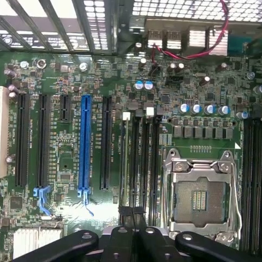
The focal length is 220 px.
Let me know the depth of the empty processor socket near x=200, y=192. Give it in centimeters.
about 21.8cm
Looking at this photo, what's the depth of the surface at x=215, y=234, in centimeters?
about 21.6cm
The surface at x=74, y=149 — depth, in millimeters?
about 211mm
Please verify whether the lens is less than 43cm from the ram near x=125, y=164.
yes
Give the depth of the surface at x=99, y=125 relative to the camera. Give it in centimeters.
about 21.4cm
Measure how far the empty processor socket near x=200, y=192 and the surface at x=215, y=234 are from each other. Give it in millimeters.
about 45mm
